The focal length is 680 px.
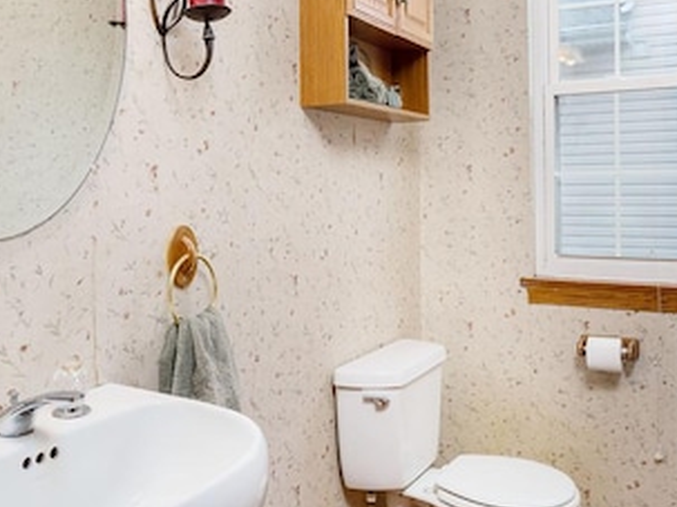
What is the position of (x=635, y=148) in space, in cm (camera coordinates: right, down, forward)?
(102, -36, 226)

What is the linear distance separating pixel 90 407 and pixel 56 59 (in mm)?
621

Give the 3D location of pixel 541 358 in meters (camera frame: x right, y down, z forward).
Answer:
(0.72, 0.36, 2.42)

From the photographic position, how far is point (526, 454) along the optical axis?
2.47 metres

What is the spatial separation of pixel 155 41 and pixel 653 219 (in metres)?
1.71

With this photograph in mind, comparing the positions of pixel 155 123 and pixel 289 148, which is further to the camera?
pixel 289 148

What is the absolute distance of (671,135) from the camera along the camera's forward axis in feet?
7.20

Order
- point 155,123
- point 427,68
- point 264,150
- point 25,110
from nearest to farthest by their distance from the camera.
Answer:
1. point 25,110
2. point 155,123
3. point 264,150
4. point 427,68

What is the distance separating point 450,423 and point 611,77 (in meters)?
1.39

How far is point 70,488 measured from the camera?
109cm

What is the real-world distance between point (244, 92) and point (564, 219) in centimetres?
131

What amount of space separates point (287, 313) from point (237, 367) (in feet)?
0.76

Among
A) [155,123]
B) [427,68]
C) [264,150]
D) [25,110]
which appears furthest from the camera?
[427,68]

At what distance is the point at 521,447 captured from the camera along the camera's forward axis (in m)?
2.47

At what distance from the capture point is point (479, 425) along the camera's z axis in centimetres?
254

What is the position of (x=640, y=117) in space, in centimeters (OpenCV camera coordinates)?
(103, -47, 224)

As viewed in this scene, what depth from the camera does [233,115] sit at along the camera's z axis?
1.63 meters

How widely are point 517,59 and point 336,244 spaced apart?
3.23 ft

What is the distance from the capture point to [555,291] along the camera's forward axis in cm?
236

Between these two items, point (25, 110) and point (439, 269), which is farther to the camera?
point (439, 269)

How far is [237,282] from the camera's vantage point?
5.49 ft

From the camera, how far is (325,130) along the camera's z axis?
1994 millimetres
